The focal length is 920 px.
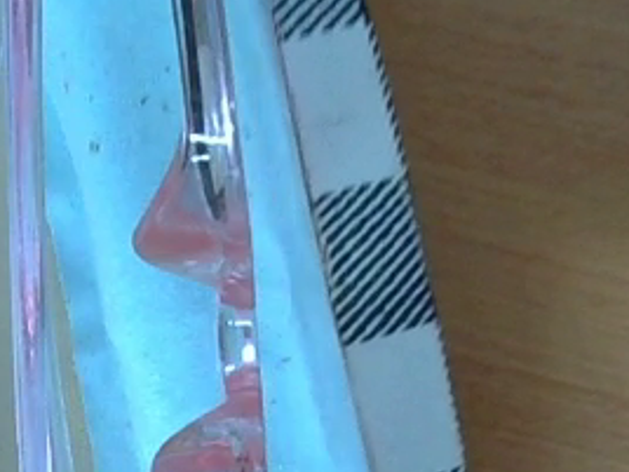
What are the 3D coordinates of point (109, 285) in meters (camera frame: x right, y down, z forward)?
(-0.033, 0.008, 0.144)

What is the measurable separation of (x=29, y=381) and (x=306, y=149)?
0.235 ft

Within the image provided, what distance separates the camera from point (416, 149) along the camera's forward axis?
14.6cm

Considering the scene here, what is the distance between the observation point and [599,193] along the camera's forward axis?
140 mm

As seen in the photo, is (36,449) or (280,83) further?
(36,449)

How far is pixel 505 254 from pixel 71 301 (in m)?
0.07

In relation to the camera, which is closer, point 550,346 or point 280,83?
point 280,83

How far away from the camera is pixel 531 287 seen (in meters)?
0.14

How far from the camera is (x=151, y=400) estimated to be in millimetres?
143

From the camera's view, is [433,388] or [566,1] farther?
[566,1]

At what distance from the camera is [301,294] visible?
0.11m

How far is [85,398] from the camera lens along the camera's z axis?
14.8cm

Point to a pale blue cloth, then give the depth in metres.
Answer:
(120, 198), 0.142 metres

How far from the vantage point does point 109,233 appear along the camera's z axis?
143mm

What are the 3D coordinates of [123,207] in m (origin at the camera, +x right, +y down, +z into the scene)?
(-0.030, -0.004, 0.142)

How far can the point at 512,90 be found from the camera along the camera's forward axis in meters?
0.14

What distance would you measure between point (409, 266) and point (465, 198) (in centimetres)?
4.4

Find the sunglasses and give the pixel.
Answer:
[214, 245]

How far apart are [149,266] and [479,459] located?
6.1 cm
